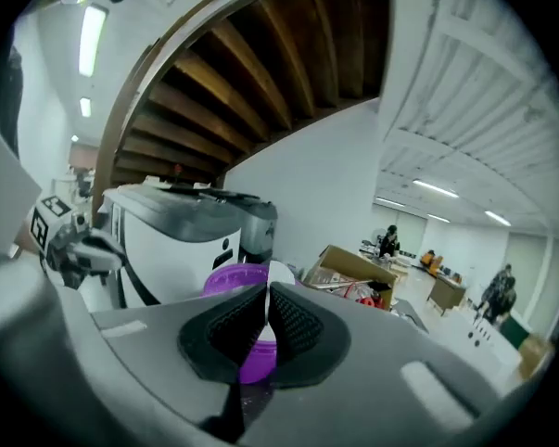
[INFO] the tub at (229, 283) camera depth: 22.0cm
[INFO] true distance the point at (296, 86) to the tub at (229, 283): 133.7cm
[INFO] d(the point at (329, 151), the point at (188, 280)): 152.3cm
